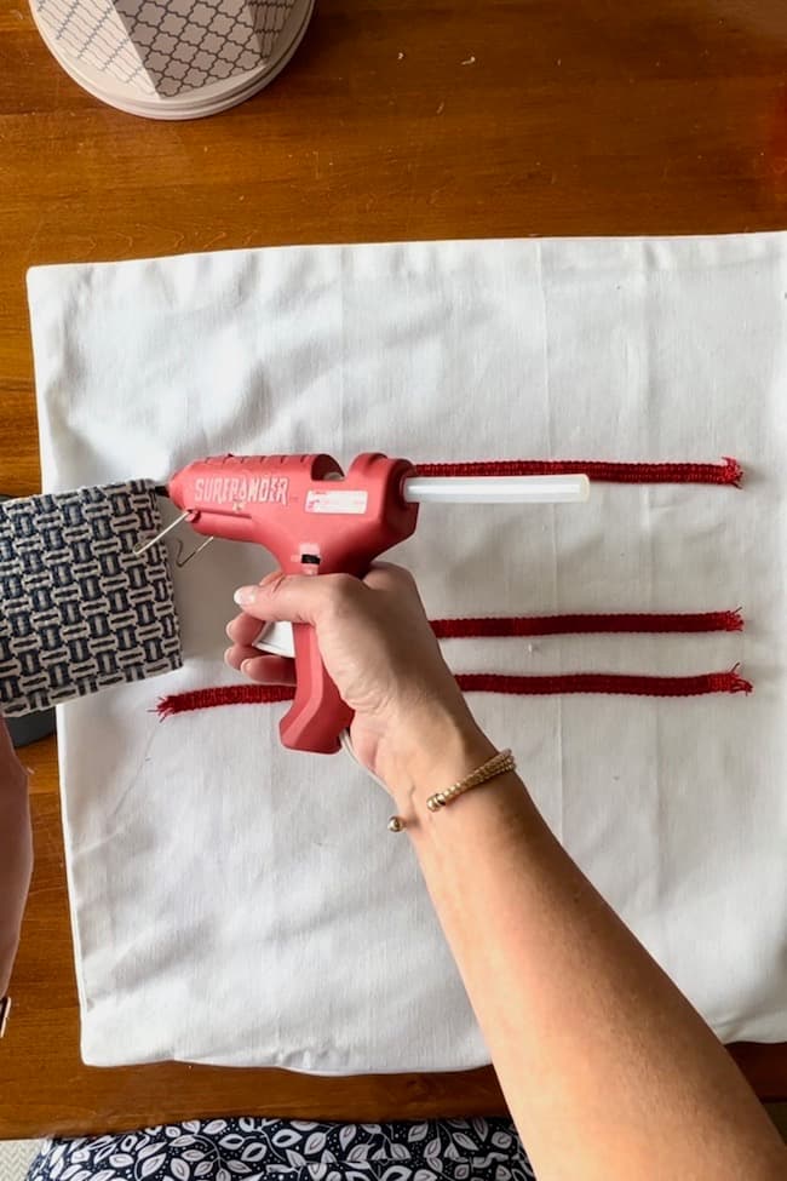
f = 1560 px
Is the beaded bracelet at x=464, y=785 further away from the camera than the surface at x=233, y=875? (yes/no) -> no
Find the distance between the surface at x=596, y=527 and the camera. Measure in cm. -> 98.1 centimetres
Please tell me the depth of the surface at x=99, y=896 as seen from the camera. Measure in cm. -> 98.6 centimetres
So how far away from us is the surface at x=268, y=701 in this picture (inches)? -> 38.7 inches
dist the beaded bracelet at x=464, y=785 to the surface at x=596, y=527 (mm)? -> 262 millimetres
